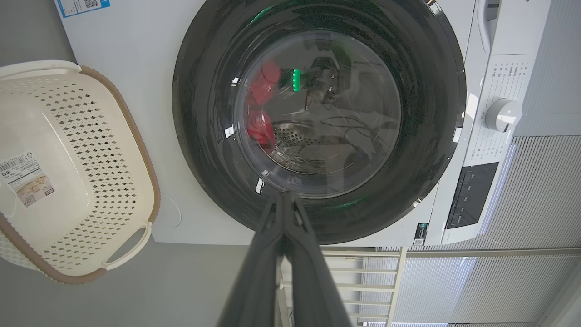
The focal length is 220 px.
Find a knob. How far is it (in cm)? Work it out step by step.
Position in the image: (506, 115)
Edges: (499, 131), (507, 99)
Size in the image = sqrt((507 - 499)^2 + (131 - 99)^2) = 33 px
Real size ≈ 5.0 cm
Depth = focal length * real size / size in the image = 220 * 5.0 / 33 = 33.3 cm
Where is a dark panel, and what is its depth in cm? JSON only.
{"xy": [470, 195], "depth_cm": 40.6}
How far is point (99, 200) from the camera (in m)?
0.423
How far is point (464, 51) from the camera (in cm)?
30.5
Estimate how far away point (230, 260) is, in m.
1.044
